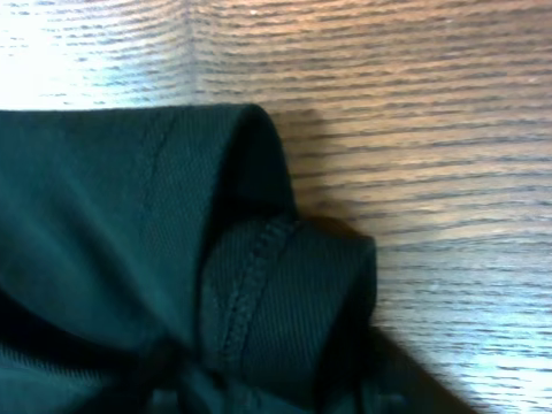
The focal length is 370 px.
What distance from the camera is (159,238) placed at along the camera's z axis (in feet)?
0.250

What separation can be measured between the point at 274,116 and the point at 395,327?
0.062 m

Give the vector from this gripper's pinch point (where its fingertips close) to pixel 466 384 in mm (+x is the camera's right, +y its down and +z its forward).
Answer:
(48, 12, 1)

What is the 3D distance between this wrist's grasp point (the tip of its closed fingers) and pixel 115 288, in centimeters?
4.5

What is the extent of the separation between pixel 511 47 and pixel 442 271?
0.175 feet

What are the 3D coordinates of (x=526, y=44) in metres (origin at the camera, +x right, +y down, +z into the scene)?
(0.055, -0.035, 0.079)

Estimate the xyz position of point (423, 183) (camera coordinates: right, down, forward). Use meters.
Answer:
(0.035, -0.006, 0.088)

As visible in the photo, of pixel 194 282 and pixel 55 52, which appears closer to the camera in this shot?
pixel 194 282

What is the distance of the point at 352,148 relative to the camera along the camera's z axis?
8.9cm

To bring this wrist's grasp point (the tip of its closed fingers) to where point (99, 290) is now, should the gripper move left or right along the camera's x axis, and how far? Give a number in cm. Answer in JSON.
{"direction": "left", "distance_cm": 4.8}

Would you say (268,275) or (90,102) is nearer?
(268,275)

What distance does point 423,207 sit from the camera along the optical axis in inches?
3.51

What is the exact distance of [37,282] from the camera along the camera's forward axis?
10.7cm

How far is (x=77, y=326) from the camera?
0.352 feet

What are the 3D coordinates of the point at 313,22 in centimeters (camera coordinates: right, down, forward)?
(0.9, -4.2, 8.5)

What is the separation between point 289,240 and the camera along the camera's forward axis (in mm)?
76

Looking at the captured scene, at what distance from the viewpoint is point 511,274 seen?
0.291 ft

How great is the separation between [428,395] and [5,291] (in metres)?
0.118

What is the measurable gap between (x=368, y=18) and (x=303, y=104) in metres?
0.024

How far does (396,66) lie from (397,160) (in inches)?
0.84

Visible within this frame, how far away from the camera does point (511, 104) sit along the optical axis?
82 mm

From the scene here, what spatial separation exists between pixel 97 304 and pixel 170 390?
39mm

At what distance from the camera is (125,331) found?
102 millimetres

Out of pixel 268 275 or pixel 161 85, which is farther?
pixel 161 85
